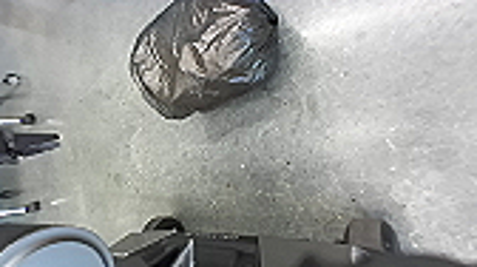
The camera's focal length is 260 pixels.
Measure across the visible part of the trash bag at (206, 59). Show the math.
Real size: about 32.6 cm
Endpoints: (132, 59), (276, 59)
Apparent size = 276 - 132 = 144 px
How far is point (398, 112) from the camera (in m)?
0.499
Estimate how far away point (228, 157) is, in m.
0.721
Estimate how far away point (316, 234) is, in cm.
59.2
